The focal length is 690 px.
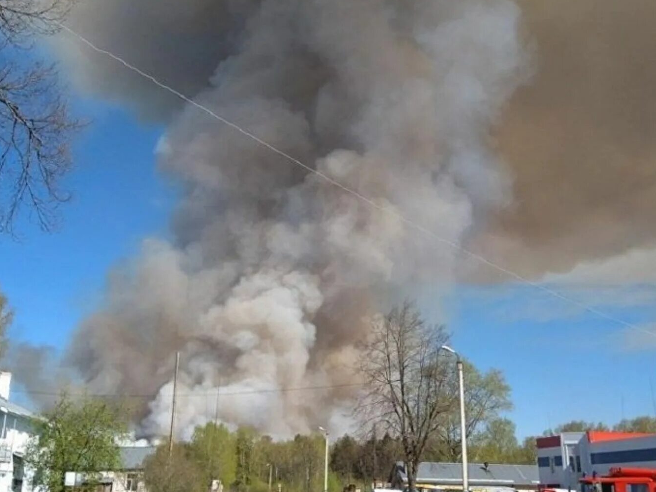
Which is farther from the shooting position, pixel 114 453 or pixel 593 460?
pixel 593 460

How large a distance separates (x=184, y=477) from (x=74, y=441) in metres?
12.5

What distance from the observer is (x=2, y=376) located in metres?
40.5

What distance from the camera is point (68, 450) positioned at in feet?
87.3

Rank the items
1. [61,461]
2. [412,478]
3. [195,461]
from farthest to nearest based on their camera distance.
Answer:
[195,461] → [412,478] → [61,461]

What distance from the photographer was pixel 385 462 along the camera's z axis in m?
79.9

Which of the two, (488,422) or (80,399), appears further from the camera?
(488,422)

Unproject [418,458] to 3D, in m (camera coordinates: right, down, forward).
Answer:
(5.35, 12.55, 40.78)

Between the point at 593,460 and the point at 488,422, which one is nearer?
the point at 593,460

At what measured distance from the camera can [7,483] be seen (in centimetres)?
3594

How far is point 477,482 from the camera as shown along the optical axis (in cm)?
6713

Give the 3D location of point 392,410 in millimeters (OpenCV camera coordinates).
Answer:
(3940, 10055, 42167)

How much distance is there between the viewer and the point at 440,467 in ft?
223

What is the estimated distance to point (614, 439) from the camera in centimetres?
4899

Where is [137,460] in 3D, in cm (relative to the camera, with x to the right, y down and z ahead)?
(-1721, 1939, 6263)

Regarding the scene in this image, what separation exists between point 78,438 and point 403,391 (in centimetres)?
2064

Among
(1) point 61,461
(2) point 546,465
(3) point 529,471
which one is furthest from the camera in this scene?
(3) point 529,471

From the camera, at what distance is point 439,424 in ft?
139

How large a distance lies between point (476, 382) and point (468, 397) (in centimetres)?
206

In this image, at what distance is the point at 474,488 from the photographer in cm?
6089

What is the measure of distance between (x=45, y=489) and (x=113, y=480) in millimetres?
10860

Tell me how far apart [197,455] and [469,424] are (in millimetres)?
23495

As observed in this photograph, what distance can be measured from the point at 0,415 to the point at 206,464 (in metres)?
17.7
